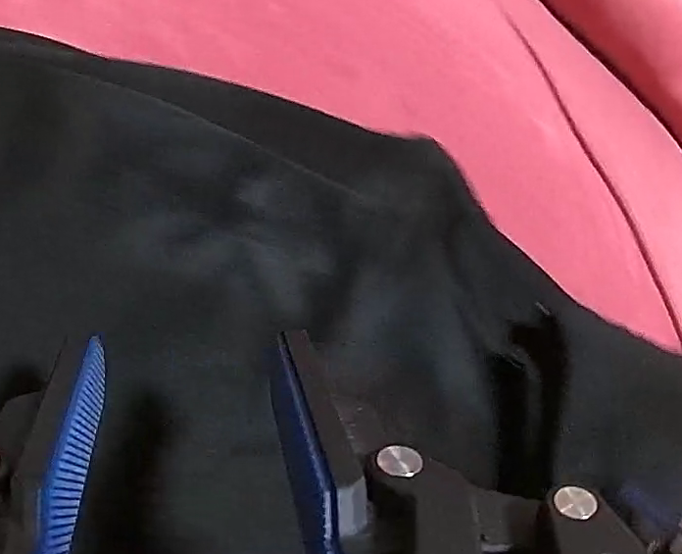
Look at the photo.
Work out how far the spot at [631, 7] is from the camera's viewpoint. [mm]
725 millimeters.

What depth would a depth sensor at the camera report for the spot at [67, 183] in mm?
176 millimeters.

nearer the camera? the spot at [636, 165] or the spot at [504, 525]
The spot at [504, 525].

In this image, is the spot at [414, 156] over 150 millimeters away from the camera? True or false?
True.

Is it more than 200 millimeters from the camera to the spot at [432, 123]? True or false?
True.

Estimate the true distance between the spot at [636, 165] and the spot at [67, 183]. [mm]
629 millimeters.

